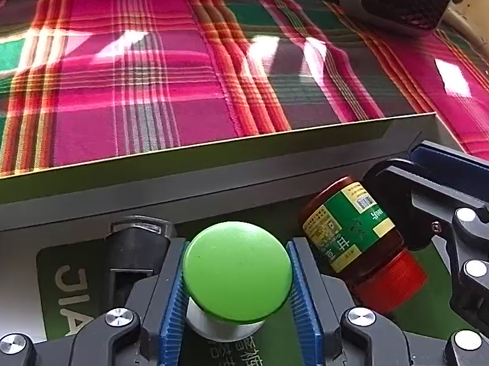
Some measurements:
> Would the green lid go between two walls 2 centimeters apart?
no
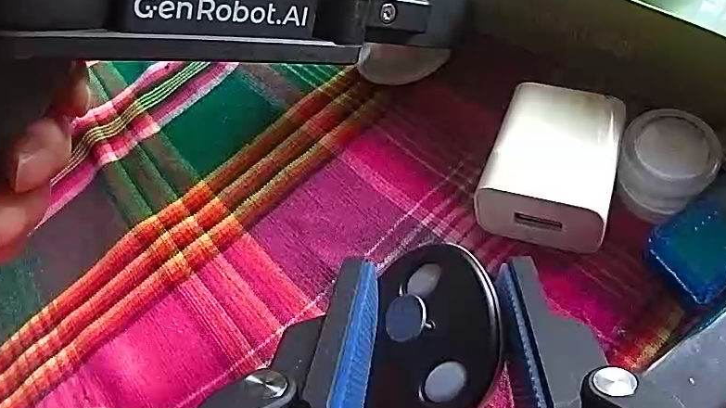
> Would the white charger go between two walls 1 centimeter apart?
no
